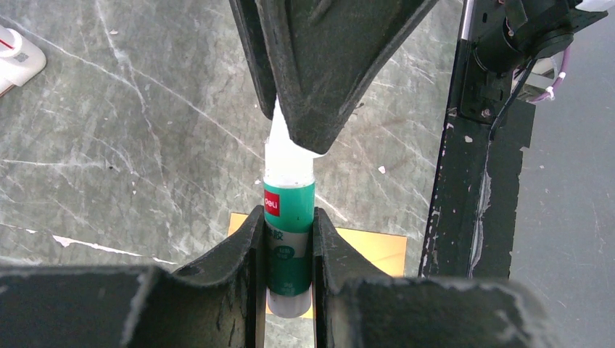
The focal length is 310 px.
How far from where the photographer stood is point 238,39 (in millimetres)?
413

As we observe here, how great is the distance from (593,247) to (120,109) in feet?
2.123

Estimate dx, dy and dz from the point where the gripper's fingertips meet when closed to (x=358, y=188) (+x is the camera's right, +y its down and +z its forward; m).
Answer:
(0.072, -0.001, 0.252)

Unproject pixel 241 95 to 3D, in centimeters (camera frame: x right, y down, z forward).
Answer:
(-8.4, -10.4, 40.2)

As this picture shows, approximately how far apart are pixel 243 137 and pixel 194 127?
0.201 feet

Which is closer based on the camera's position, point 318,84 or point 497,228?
point 318,84

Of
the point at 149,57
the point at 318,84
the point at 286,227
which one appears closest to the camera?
the point at 318,84

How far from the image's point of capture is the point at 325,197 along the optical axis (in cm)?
39.4

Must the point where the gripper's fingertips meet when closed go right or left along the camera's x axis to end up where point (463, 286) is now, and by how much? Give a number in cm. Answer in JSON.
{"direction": "right", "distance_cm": 2.3}

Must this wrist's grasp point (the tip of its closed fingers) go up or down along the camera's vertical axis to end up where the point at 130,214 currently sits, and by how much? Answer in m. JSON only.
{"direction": "down", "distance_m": 0.028}

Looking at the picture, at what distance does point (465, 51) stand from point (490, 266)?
0.298m

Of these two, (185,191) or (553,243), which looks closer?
(185,191)

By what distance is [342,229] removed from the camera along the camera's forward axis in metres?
0.390

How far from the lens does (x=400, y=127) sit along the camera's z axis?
0.420 meters

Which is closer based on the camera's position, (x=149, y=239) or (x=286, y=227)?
(x=286, y=227)

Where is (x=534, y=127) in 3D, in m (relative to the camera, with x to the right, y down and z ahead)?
(0.324, -0.068, 0.440)

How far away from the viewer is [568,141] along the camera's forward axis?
0.443 metres

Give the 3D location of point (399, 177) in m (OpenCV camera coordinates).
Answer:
(0.121, 0.002, 0.409)

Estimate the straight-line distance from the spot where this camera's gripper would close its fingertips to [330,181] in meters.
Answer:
0.252

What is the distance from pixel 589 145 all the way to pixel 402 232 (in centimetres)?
31.1

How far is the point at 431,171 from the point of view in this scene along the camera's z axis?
1.364 ft

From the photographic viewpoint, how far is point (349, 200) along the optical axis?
397 millimetres

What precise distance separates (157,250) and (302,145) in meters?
0.337

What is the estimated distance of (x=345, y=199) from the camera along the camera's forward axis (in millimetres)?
397

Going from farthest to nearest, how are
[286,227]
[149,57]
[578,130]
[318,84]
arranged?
1. [578,130]
2. [149,57]
3. [286,227]
4. [318,84]

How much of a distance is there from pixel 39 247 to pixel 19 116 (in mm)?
158

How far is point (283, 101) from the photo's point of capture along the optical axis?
0.084 m
